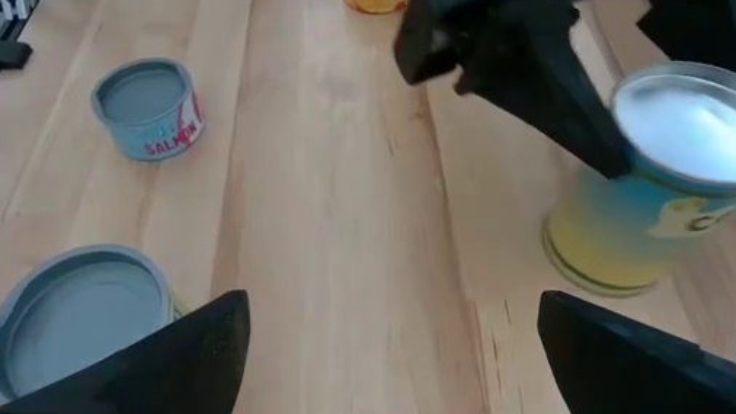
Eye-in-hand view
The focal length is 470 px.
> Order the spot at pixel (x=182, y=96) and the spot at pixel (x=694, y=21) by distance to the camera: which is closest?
the spot at pixel (x=694, y=21)
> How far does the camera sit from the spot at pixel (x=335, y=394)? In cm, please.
approx. 22.3 cm
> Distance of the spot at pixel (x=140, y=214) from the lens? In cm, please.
approx. 28.7 cm
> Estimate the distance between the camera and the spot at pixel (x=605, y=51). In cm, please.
approx. 36.6 cm
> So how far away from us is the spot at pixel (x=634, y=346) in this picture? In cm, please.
approx. 7.5 cm
